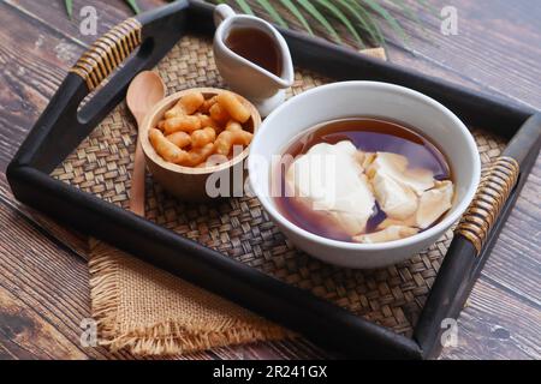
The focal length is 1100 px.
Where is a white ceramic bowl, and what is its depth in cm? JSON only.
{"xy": [349, 108], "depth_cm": 74.3}
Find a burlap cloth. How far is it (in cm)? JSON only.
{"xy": [166, 307], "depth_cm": 71.0}
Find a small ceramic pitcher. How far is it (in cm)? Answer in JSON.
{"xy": [248, 70], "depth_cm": 77.4}
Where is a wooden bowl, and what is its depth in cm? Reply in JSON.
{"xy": [190, 175], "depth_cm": 72.2}
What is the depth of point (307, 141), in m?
0.74
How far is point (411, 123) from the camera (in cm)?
73.2
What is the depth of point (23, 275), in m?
0.74
